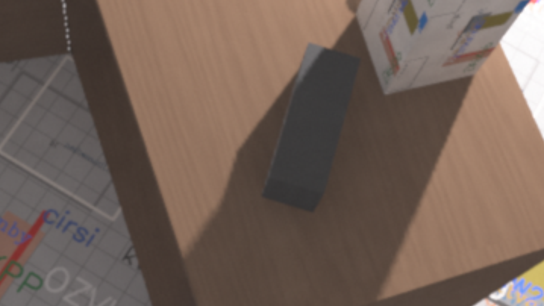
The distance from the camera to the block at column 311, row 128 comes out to 0.63 m.
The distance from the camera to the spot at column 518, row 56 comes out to 1.11 m.
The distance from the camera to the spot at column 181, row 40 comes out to 0.69 m.
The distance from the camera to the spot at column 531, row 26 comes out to 1.13 m.
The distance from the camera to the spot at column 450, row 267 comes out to 0.65 m.
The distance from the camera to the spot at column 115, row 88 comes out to 1.01 m.
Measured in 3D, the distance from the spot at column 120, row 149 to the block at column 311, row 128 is 0.40 m.
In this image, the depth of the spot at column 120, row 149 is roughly 0.99 m.
